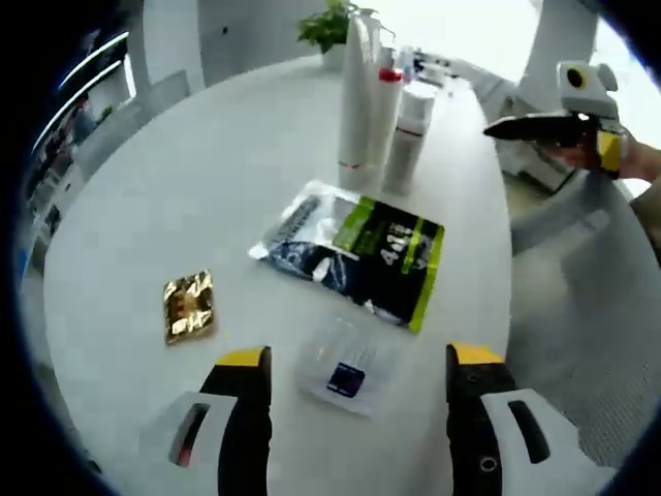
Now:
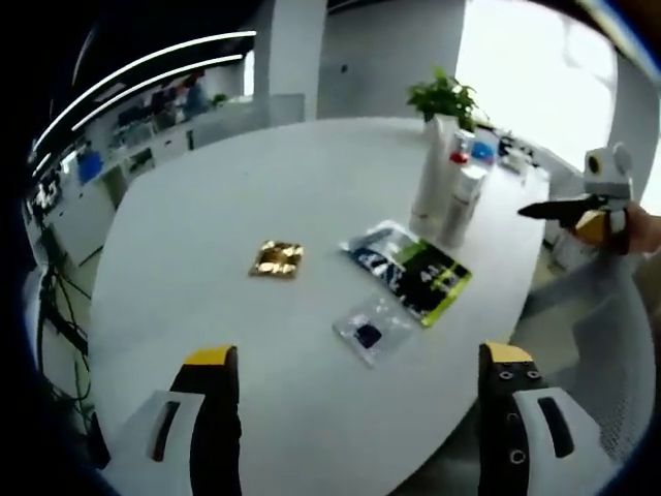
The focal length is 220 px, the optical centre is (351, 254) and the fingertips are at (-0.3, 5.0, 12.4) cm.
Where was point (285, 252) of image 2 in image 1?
[191, 293]
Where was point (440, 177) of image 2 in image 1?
[371, 105]
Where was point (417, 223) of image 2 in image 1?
[350, 175]
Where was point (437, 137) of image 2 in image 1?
[359, 53]
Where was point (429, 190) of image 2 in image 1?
[359, 127]
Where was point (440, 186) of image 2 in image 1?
[373, 117]
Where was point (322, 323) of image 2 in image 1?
[280, 387]
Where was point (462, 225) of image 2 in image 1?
[415, 165]
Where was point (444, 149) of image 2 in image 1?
[371, 67]
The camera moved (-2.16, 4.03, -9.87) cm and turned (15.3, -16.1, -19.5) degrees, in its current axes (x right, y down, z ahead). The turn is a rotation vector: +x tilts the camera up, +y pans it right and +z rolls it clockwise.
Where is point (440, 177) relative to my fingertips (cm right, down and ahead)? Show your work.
In image 1: (371, 105)
Lens distortion: too large to triangulate
Depth by eye: about 27.3 cm
Right of the camera: about 12.3 cm
Down from the camera: about -10.6 cm
Offset = (right, down, depth) - fingertips = (12.3, -10.6, 27.3) - (-0.3, 5.0, 12.4) = (12.6, -15.6, 14.9) cm
Is that point where the fingertips would close? no
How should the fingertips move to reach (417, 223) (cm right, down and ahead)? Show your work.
In image 1: (350, 175)
Lens distortion: small
With the camera's turn undone = (350, 175) rotated by (-15.3, 16.1, 19.5) degrees = (428, 248)
Parallax in y = 248 - 223 = 25 px
Pixels from centre = 248 - 254 = -6 px
Depth = (focal length * move down - pixels from centre * move ahead) / parallax = (220 * 4.03 - (-6) * (-9.87)) / 25 = (886.6 - 59.22) / 25 = 827.38 / 25 = 33.1 cm
Right of the camera: about 10.4 cm
Down from the camera: about -4.8 cm
Offset = (right, down, depth) - fingertips = (10.4, -4.8, 33.1) - (-0.3, 5.0, 12.4) = (10.7, -9.8, 20.7) cm
Is that point where the fingertips would close? no
